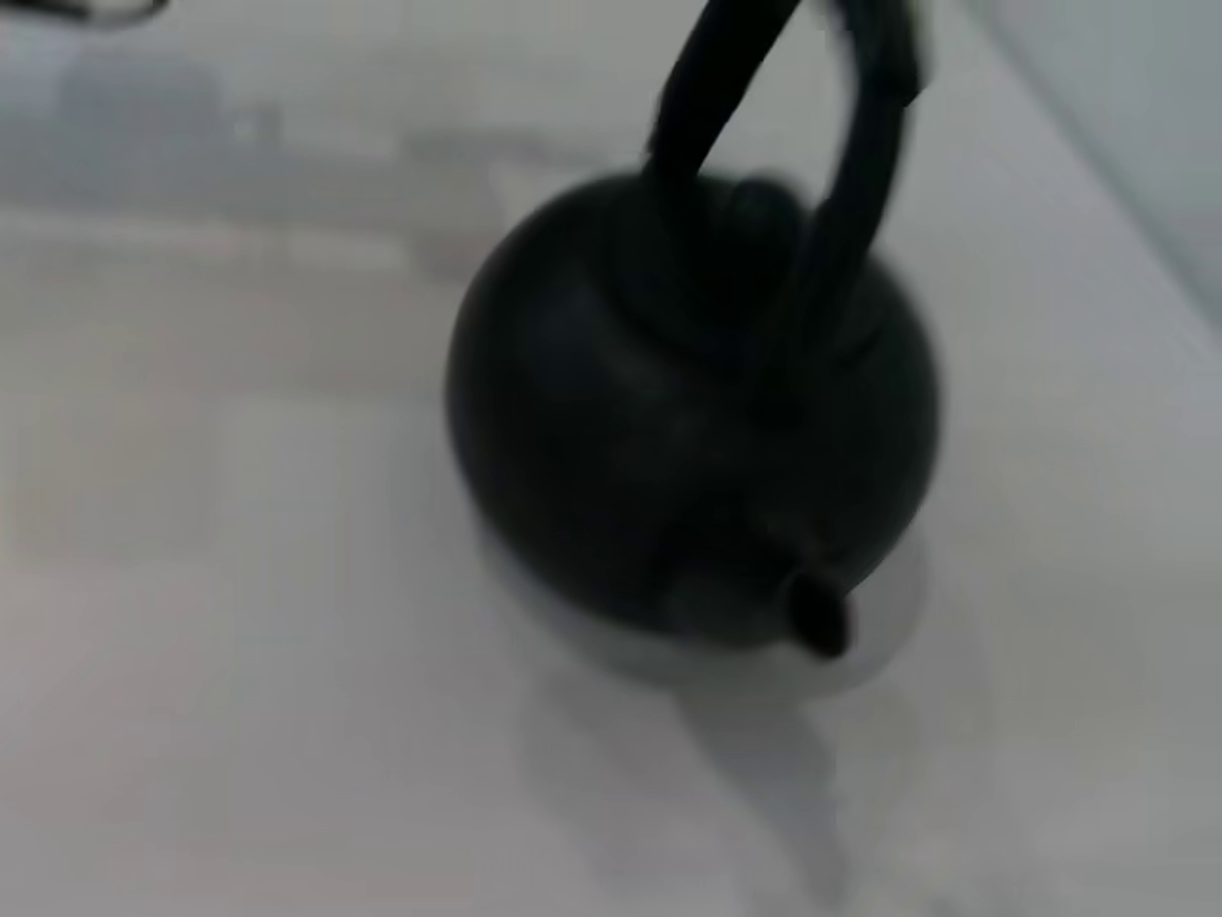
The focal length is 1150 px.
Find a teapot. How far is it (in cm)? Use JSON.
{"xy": [650, 440], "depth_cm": 26.6}
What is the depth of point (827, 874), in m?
0.286
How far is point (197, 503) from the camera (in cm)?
32.0
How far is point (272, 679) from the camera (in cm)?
28.9
